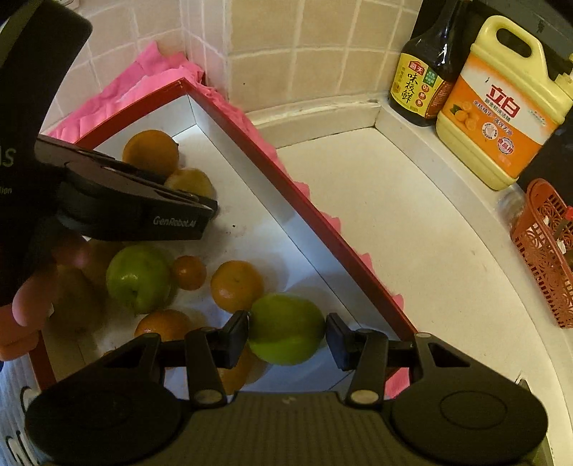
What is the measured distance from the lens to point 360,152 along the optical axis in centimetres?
35.2

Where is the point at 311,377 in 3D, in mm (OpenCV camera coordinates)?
(16, 87, 175)

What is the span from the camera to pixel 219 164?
244mm

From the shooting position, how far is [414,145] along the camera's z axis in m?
0.339

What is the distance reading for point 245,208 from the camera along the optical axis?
0.226 m

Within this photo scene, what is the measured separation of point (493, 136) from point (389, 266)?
223mm

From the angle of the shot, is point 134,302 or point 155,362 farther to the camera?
point 134,302

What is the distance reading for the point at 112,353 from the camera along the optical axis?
68mm

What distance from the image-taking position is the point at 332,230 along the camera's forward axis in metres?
0.152

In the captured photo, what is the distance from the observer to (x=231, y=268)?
0.175 metres

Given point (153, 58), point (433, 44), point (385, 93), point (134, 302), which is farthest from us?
point (385, 93)

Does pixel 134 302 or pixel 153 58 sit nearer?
pixel 134 302

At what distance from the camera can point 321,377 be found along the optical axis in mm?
174

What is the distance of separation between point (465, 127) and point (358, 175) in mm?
168

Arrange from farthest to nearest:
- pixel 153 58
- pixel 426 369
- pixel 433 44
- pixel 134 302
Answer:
pixel 153 58 > pixel 433 44 > pixel 134 302 > pixel 426 369

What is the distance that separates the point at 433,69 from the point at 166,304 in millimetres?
401

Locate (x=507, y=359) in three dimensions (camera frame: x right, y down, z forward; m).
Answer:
(0.271, 0.132, 0.229)

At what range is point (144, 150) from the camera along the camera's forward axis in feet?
0.625

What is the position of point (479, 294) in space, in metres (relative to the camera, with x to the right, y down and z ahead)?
(0.234, 0.051, 0.266)

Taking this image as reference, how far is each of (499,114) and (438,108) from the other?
0.099 meters

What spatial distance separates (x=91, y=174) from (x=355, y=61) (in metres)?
0.328

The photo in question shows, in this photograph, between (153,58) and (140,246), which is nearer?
(140,246)

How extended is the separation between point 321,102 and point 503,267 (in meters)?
0.338
